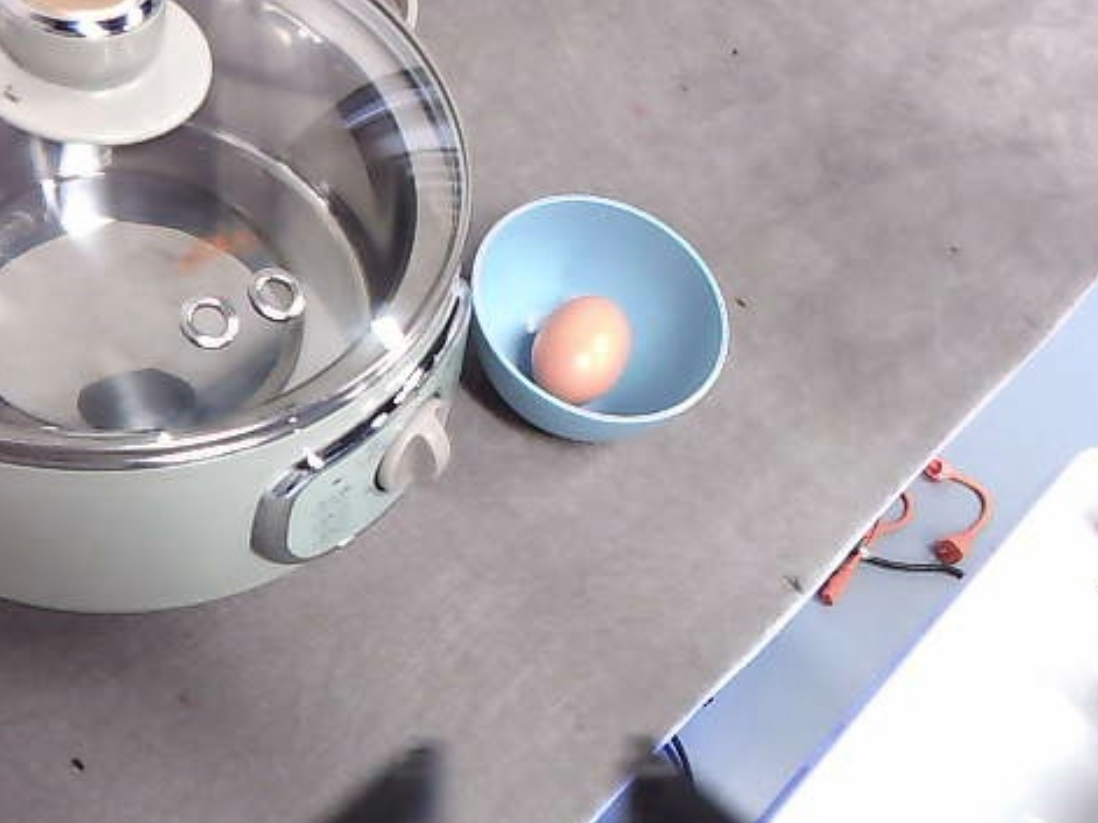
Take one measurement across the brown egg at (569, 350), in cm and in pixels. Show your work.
Real size ≈ 4.6 cm
Edges: (532, 350), (630, 350)
Size in pixels = 630 - 532 = 98 px
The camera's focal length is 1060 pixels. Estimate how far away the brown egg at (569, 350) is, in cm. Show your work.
Distance = focal length * real size / size in pixels = 1060 * 4.6 / 98 = 49.8 cm
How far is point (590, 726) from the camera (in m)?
0.446
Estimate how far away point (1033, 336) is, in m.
0.594
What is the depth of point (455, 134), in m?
0.383
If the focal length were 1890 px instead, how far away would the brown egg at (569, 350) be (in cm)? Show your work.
Distance = focal length * real size / size in pixels = 1890 * 4.6 / 98 = 88.7 cm
